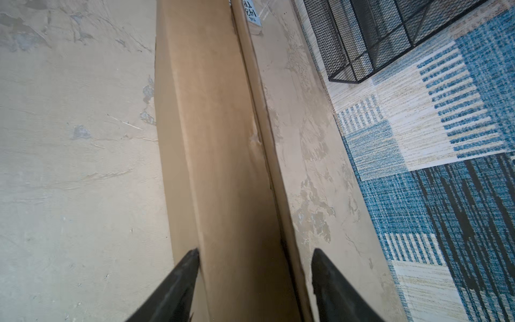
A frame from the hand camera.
- Please give the horizontal and the vertical move that line up the jaws with the cardboard located at <220, 201>.
(A) left: 17 mm, then down: 24 mm
(B) left: 17 mm, then up: 24 mm
- (B)
- What is the remaining forward travel for the fingers to reach the cardboard located at <220, 201>?
(A) 31 mm
(B) 115 mm
(C) 16 mm
(D) 60 mm
- (C)
